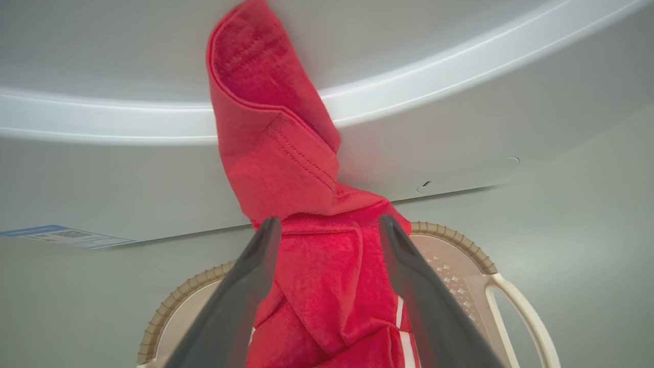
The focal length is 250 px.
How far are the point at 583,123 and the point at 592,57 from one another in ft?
0.26

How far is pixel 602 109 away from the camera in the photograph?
0.461 ft

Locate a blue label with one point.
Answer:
[62,235]

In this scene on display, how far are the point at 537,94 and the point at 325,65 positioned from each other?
107 millimetres

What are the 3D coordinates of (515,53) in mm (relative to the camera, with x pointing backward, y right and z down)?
(-101, 78, -52)

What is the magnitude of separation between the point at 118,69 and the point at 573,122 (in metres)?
0.25

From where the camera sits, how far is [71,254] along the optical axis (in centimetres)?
25.8

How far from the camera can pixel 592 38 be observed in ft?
0.30

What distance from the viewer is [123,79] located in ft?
0.35

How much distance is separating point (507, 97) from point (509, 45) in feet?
0.10

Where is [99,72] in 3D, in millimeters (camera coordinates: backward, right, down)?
(-101, -94, -44)

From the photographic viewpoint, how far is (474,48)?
0.352 feet

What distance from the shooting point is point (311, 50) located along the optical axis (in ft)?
0.35

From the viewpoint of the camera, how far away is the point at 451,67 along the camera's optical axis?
11.2cm

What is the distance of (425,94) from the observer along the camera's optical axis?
0.12 metres
